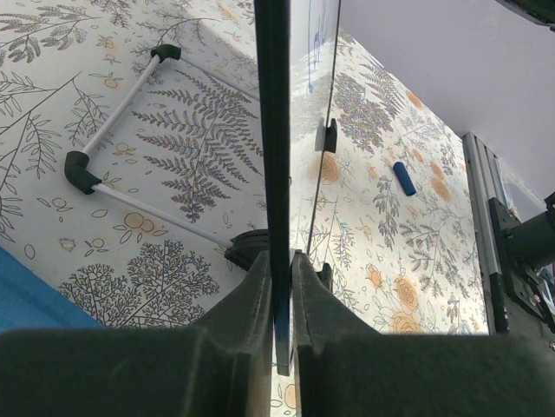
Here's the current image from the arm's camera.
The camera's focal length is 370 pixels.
(1) For the surface at (29, 271) and the surface at (505, 219), whose distance to the camera is larger?
A. the surface at (29, 271)
B. the surface at (505, 219)
Solution: B
(2) The surface at (491, 155) is how far from the camera?
A. 1519 mm
B. 718 mm
Solution: B
(3) i need the depth for the surface at (140, 160)
A. 239 mm
B. 494 mm
Solution: A
